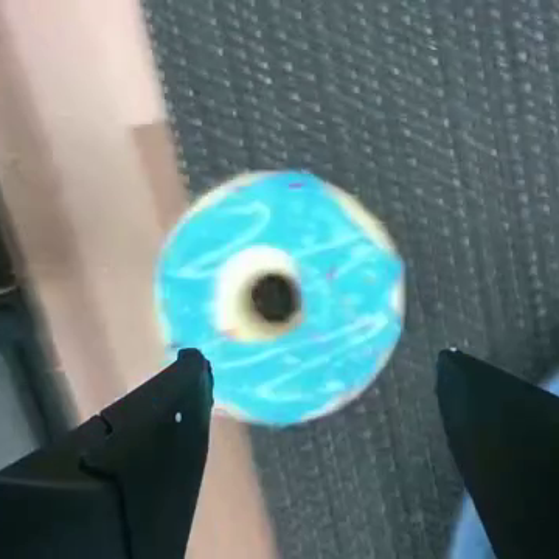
[INFO] the big cyan-iced donut near (277,295) forward distance from tips along the approach axis: 1.6 inches
[INFO] L/R of the big cyan-iced donut near (277,295) w.r.t. gripper: left
